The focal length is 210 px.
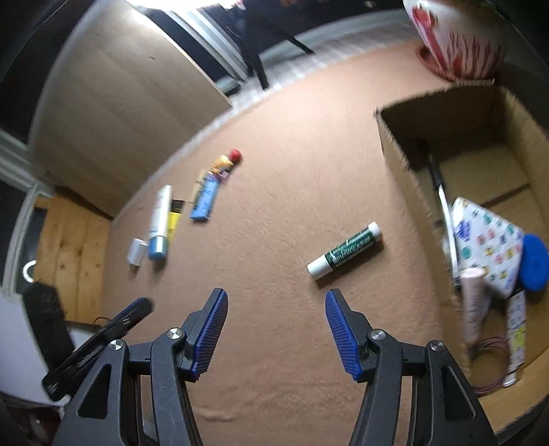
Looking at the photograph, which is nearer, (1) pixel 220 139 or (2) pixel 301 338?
(2) pixel 301 338

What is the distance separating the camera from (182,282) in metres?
0.283

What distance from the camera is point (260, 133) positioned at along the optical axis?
11.56 inches

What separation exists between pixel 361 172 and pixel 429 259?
0.110 metres

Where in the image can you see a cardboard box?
[401,178]

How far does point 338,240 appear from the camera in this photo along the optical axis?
0.620 feet

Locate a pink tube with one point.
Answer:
[472,309]

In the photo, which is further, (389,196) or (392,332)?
(389,196)

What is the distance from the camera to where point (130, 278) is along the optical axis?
0.384m

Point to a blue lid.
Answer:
[534,262]

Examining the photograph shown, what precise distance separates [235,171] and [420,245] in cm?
25.3

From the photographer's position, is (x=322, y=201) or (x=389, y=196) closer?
(x=389, y=196)

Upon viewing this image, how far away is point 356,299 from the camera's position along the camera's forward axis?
16.5cm

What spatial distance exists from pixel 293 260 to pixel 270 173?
0.116 meters

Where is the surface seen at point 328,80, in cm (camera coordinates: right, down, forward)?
(8.6, -25.0, 26.1)

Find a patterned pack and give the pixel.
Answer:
[487, 237]

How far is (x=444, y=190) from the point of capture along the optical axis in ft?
0.409

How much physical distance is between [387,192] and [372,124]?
95 millimetres

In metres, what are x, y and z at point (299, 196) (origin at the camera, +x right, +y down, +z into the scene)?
(0.026, -0.044, 0.225)

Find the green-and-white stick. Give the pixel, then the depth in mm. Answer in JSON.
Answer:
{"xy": [345, 254], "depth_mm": 168}

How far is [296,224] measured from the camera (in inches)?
8.51

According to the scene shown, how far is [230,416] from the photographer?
0.593 ft
